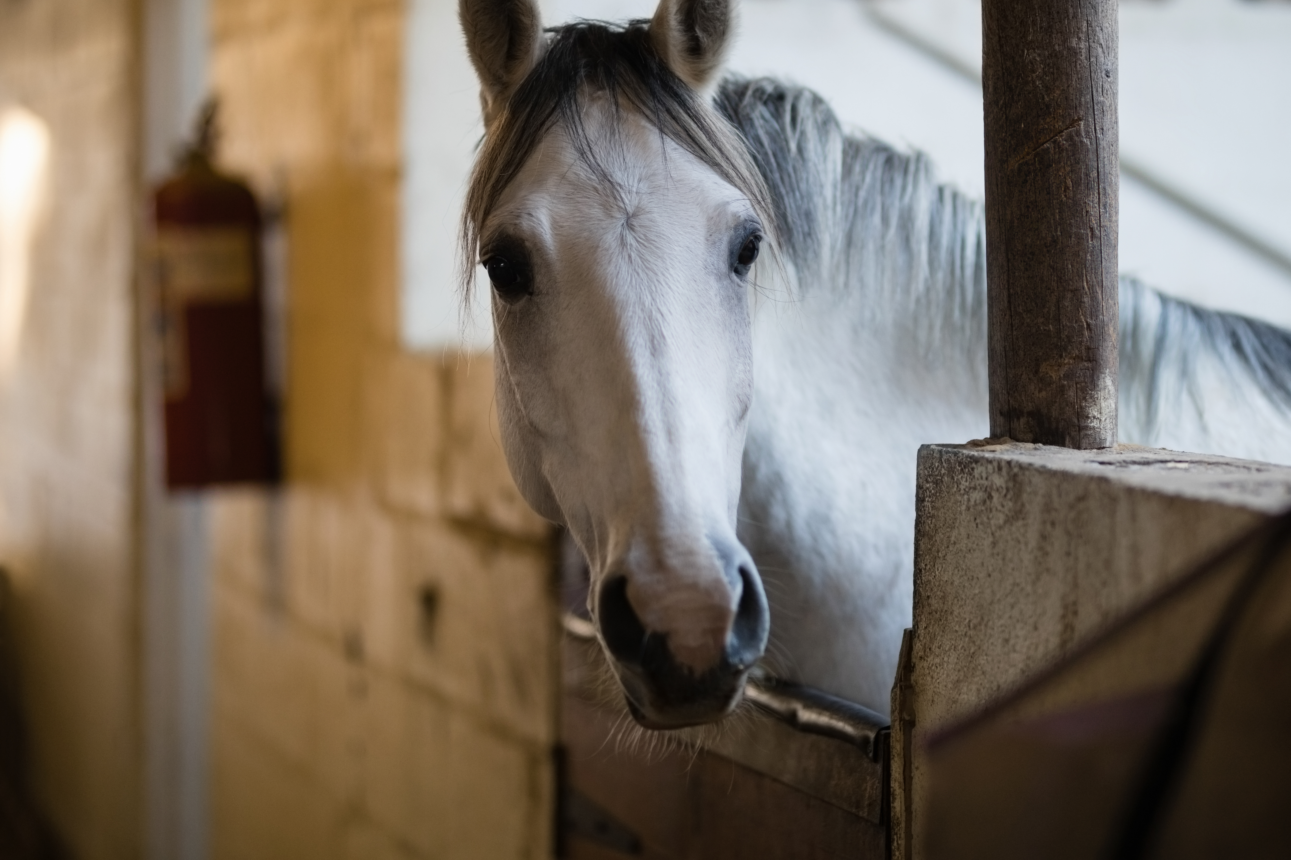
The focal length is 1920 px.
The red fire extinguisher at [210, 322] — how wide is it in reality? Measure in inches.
Approximately 6.5 inches.
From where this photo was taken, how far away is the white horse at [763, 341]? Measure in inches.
Maybe 74.2 inches.
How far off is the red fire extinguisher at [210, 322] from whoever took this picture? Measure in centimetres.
Maybe 311.5 centimetres.
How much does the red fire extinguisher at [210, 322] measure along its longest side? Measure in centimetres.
It's 61.2 centimetres long.
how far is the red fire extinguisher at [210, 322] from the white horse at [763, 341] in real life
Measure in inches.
Roughly 60.4 inches.
